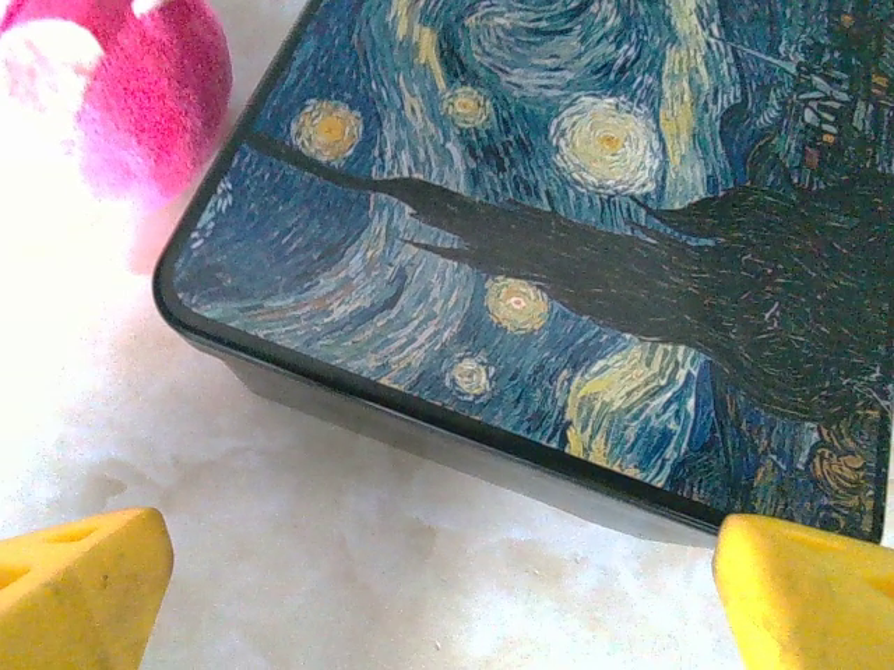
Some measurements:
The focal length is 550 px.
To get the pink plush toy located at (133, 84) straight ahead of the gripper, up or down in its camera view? Up.
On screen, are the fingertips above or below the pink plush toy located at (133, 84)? Below.
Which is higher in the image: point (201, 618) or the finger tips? The finger tips.
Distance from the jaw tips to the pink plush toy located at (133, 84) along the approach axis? 10.2 centimeters.
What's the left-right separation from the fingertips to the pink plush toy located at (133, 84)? 8.9 centimeters left.
